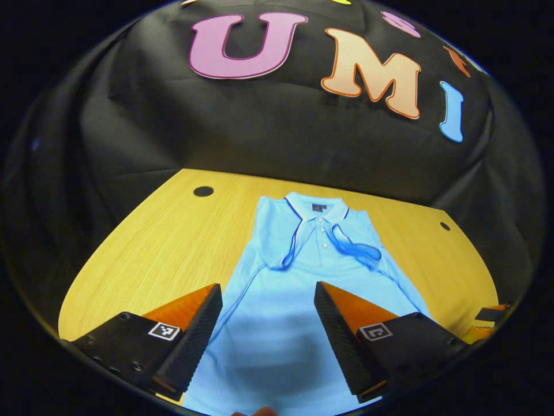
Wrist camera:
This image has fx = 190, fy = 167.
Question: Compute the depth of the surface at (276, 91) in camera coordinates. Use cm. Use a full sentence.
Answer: Measured from the camera, the surface at (276, 91) is 39.0 centimeters away.

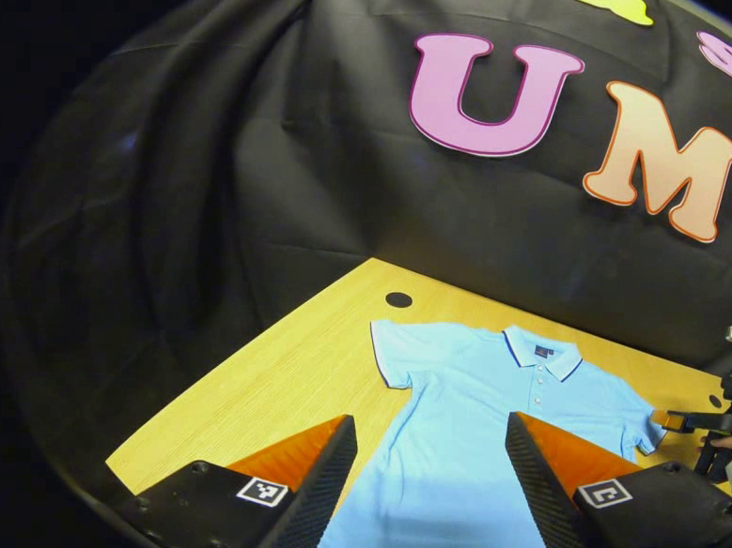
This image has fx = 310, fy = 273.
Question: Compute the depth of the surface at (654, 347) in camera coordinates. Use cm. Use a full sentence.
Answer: Measured from the camera, the surface at (654, 347) is 41.7 centimeters away.

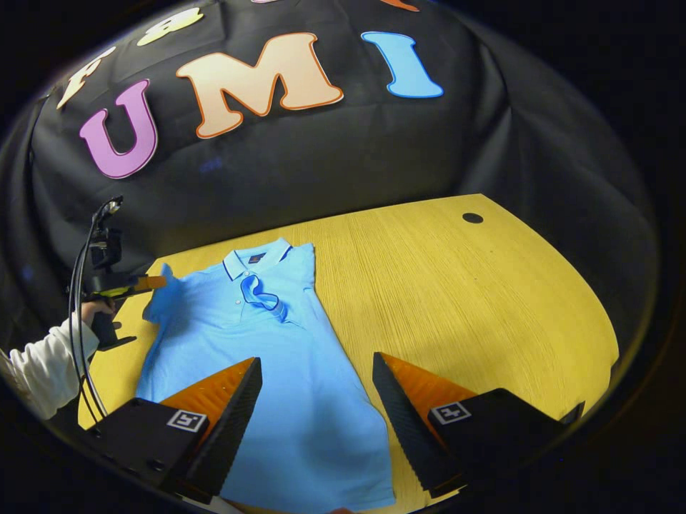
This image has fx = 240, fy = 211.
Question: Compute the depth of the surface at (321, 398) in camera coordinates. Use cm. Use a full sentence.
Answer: Measured from the camera, the surface at (321, 398) is 23.2 centimeters away.

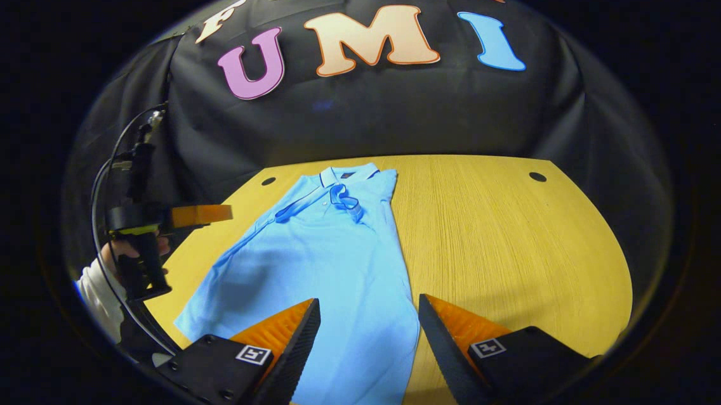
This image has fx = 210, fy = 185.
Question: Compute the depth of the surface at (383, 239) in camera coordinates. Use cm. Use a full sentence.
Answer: Measured from the camera, the surface at (383, 239) is 32.6 centimeters away.

